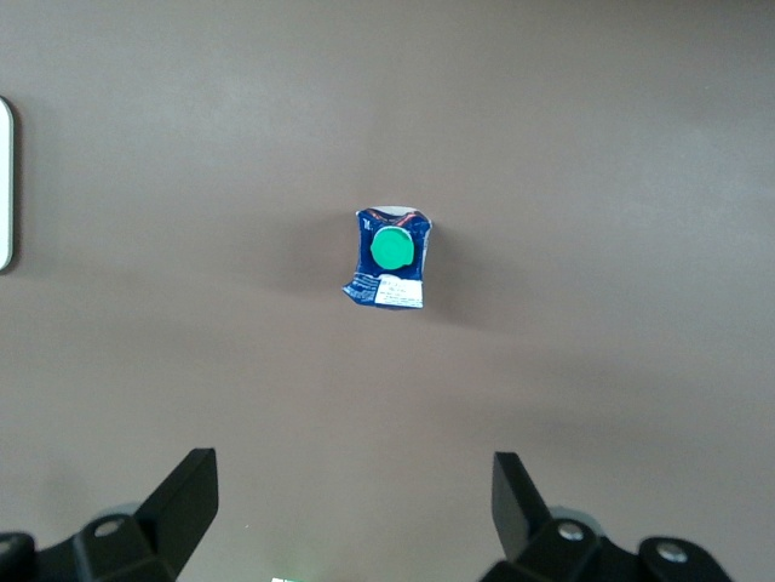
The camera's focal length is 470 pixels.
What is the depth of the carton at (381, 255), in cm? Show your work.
True size ≈ 5.4 cm
Edge pixels: (358, 252), (424, 261)
Apparent size = √((424 − 358)² + (261 − 252)²) = 67 px
Distance = focal length × true size / apparent size = 470 × 5.4 / 67 = 37.9 cm
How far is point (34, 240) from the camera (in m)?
0.582
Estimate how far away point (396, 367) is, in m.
0.587
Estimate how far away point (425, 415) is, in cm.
59.5
